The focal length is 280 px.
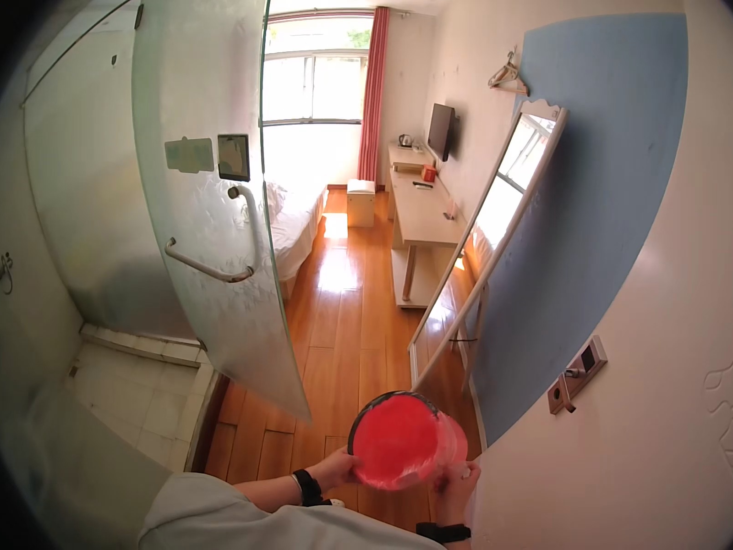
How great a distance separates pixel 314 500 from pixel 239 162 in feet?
2.27

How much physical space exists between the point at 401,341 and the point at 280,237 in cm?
105.4

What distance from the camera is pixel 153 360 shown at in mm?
1415

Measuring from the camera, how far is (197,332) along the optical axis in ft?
3.92

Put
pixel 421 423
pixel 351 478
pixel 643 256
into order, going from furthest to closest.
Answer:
1. pixel 421 423
2. pixel 351 478
3. pixel 643 256

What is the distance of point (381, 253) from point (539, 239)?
1.70 metres

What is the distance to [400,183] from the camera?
233.2 centimetres

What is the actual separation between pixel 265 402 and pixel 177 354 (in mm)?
657

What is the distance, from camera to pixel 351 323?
1.87m

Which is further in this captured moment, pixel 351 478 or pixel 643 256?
pixel 351 478

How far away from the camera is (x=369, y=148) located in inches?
121.01

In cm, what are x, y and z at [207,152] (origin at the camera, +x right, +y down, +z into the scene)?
(-39.1, -29.2, 55.8)

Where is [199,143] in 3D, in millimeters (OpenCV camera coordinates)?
(-419, -321, 551)

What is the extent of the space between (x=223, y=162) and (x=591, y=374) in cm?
96.1

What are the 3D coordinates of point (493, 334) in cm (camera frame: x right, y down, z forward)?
(61.0, 28.9, 124.7)

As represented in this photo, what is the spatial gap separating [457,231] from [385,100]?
2.08m

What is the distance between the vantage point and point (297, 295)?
2030 mm

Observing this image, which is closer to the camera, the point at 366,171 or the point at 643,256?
the point at 643,256

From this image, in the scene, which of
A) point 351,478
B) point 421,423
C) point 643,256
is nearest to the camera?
point 643,256

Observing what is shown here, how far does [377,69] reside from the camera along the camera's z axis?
252.5cm

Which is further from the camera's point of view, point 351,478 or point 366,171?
point 366,171

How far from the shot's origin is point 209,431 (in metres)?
1.12

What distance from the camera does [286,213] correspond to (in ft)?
6.85
